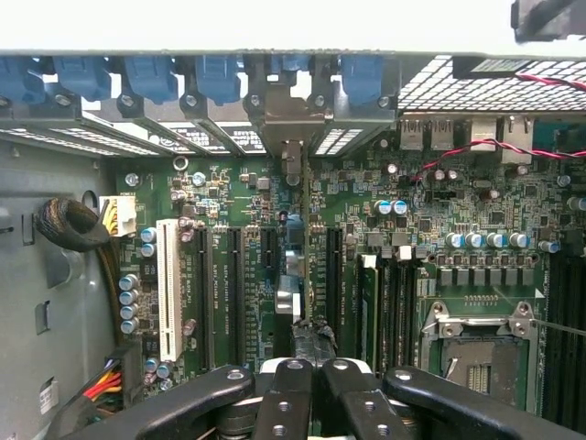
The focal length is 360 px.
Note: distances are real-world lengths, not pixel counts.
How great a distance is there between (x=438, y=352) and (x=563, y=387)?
0.086m

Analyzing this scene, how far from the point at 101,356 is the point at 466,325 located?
22.9 centimetres

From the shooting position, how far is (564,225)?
0.745ft

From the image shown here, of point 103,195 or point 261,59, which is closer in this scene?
point 261,59

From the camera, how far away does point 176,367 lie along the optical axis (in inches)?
9.12

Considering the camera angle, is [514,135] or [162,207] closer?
[514,135]

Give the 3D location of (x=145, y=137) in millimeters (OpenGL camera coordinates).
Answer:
(-68, 40, -166)

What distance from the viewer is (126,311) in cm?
22.2

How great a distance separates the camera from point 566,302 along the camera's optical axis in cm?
23.0

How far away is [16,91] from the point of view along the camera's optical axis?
0.105 metres

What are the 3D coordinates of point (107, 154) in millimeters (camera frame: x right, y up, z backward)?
(-104, 39, -202)

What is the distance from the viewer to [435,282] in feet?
0.752

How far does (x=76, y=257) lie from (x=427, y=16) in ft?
0.614

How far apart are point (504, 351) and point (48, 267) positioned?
0.270m

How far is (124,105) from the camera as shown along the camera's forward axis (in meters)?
0.113

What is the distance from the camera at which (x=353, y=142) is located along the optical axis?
0.545 ft

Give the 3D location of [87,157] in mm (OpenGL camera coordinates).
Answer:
(-116, 38, -203)

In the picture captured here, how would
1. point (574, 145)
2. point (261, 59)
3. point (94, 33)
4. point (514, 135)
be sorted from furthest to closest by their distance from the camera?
point (574, 145), point (514, 135), point (261, 59), point (94, 33)

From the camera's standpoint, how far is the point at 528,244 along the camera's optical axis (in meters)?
0.227

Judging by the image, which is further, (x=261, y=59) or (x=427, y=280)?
(x=427, y=280)

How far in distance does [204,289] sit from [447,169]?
0.551ft

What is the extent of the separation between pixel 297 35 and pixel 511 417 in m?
0.096

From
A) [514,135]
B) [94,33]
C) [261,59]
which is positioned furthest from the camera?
[514,135]
